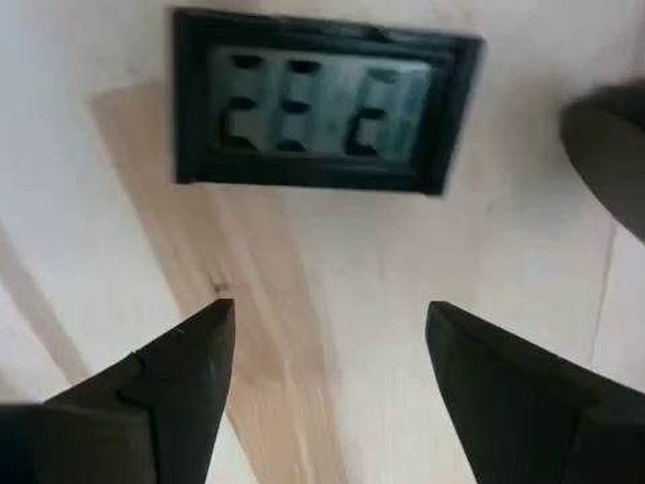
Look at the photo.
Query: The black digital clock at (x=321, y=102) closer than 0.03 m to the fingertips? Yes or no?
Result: No
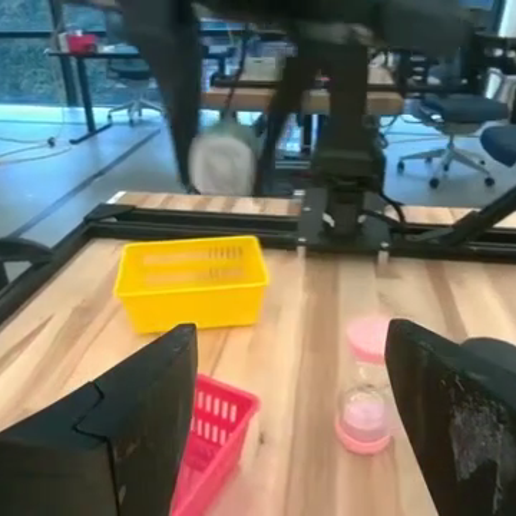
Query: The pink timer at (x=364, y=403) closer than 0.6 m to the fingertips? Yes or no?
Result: Yes
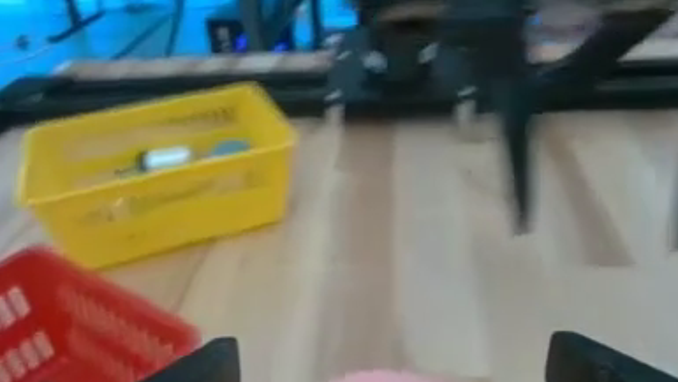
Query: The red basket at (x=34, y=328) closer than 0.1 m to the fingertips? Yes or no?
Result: No
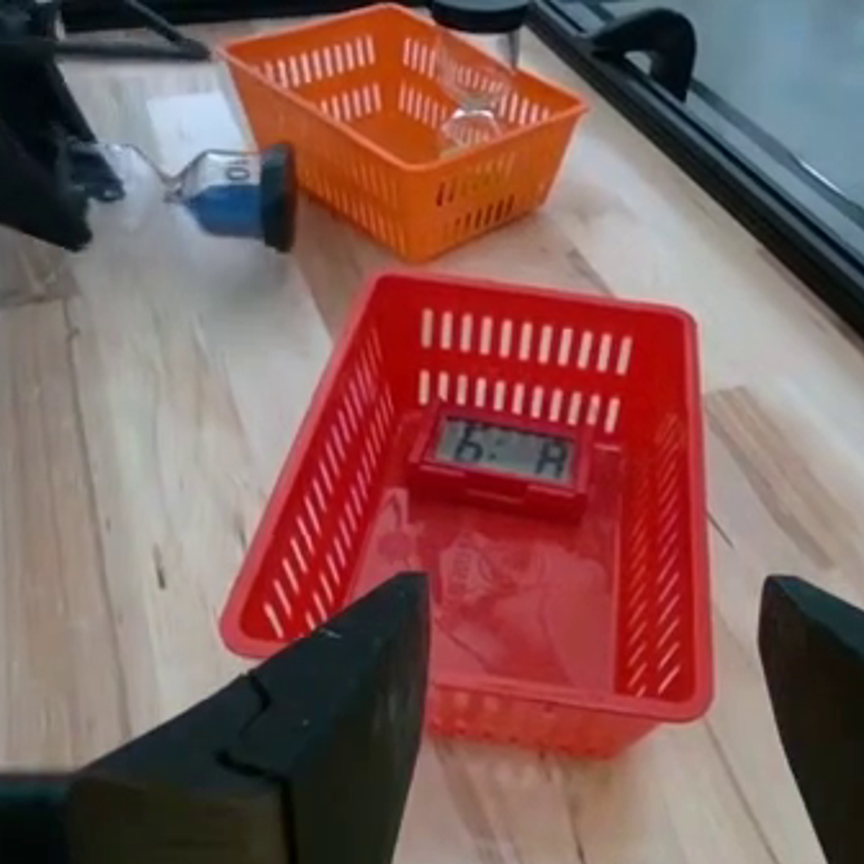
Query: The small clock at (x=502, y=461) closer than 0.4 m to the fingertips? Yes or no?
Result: Yes
